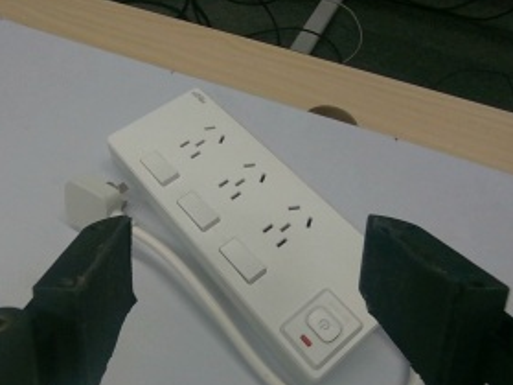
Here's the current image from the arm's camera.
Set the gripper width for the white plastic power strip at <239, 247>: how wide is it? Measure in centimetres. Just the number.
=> 8.6
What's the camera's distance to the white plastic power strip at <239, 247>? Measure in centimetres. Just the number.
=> 24.3
